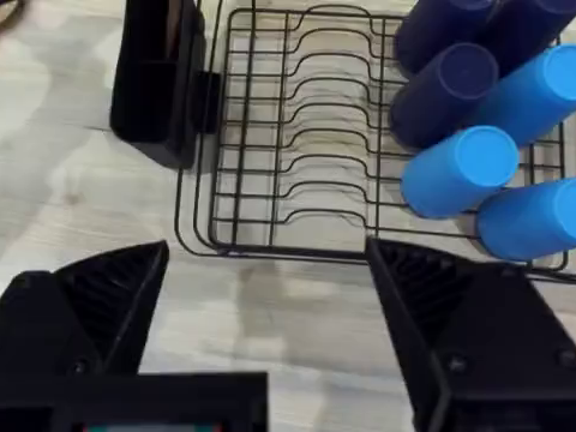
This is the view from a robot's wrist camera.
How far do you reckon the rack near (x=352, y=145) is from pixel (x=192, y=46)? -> My estimate is 20.1 cm.
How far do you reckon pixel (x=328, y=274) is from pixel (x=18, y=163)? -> My estimate is 36.5 cm.
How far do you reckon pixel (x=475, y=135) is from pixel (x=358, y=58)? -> My estimate is 19.6 cm.
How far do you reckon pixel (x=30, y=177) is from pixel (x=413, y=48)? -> My estimate is 43.3 cm.
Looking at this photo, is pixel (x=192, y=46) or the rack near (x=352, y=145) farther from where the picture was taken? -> Looks like the rack near (x=352, y=145).
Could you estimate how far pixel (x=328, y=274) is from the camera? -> That's 46.9 cm.
